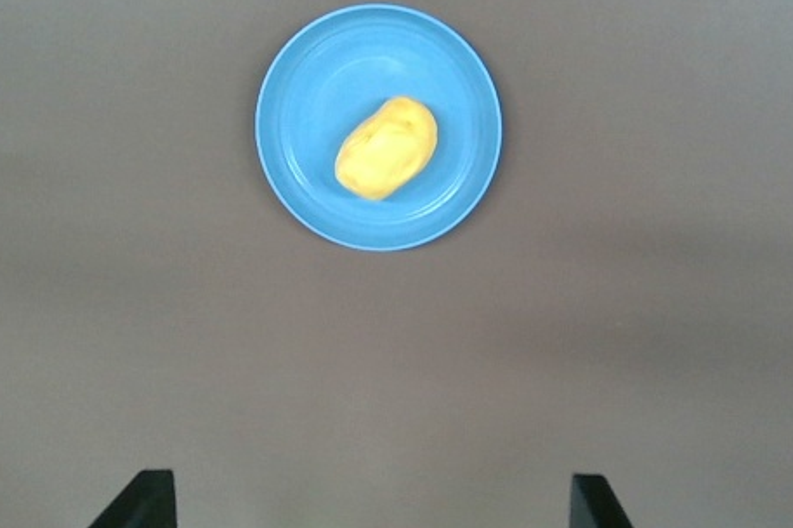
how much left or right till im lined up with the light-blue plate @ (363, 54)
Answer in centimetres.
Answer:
3.5 cm to the left
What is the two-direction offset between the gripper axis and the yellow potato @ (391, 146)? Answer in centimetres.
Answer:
1.1 cm to the left; 9.3 cm up
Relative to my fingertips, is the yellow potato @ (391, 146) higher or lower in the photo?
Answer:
higher
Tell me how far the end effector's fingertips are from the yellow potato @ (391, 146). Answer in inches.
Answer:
approx. 14.9 in
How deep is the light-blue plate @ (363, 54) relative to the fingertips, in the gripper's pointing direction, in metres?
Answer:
approx. 0.404 m
